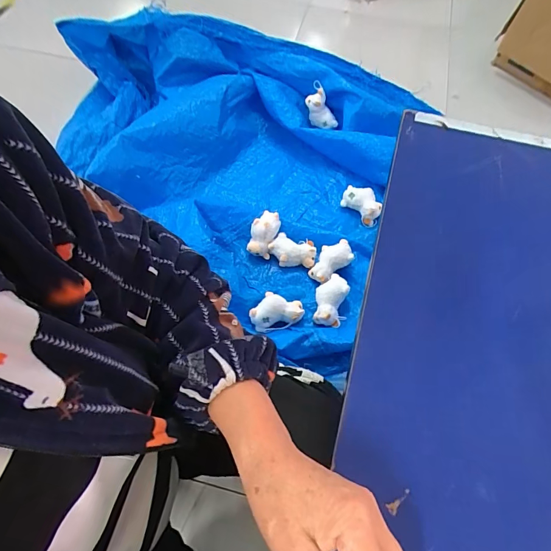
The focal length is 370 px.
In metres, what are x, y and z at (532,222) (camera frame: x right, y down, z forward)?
(0.276, -0.056, 0.393)

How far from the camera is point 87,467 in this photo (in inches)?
8.97

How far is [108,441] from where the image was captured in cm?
23.0

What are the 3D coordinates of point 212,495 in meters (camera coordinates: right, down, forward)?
(-0.126, 0.442, 0.734)

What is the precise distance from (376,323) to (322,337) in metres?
0.48

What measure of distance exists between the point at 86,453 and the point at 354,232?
0.92 m

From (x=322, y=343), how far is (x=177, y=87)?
826 millimetres

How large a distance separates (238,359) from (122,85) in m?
1.09

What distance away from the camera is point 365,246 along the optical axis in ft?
3.21

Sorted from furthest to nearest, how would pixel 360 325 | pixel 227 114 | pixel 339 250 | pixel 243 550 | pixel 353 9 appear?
pixel 353 9
pixel 227 114
pixel 339 250
pixel 243 550
pixel 360 325

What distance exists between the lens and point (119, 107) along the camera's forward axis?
41.12 inches

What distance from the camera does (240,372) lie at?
0.929 feet

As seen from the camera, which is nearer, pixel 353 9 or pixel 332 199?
pixel 332 199

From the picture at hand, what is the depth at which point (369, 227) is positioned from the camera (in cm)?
102.4

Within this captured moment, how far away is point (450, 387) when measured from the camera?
1.076 feet

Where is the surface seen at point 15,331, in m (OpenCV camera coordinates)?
(-0.130, 0.028, 0.184)

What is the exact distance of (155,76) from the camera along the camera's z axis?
1081mm

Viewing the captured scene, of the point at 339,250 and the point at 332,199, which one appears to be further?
the point at 332,199

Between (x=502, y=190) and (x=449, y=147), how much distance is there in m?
0.08

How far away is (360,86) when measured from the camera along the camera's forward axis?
3.540 ft

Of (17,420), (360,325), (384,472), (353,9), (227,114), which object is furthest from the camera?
(353,9)

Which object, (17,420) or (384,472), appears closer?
(17,420)

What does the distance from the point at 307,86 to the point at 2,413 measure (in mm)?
1135
